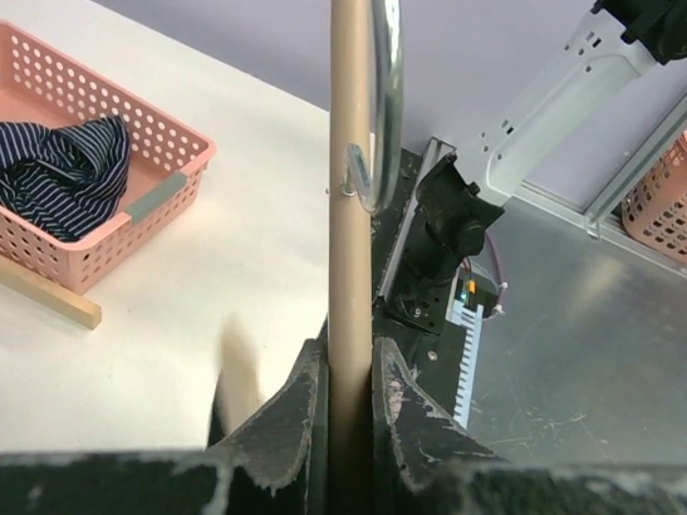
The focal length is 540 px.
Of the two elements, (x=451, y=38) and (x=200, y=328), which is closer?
(x=200, y=328)

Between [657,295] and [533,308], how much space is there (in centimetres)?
26.1

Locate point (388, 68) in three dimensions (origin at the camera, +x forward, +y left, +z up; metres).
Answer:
(0.136, -0.011, 0.047)

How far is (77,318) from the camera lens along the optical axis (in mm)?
485

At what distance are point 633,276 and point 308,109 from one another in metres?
0.57

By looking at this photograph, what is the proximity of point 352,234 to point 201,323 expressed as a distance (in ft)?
1.41

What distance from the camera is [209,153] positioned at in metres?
0.57

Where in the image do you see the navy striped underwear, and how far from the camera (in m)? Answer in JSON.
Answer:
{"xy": [44, 161], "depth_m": 0.525}

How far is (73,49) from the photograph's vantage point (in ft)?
2.46

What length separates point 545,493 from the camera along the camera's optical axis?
0.04m

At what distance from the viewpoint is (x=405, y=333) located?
598mm

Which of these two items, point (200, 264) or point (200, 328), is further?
point (200, 264)

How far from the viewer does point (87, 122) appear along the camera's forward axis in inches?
23.19

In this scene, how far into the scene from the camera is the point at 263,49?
888 mm

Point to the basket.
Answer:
(132, 197)

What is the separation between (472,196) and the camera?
0.55m

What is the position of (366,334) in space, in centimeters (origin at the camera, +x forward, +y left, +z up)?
(12.1, -0.5, -1.7)

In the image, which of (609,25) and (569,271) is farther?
(569,271)

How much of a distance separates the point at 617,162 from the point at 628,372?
0.34 meters
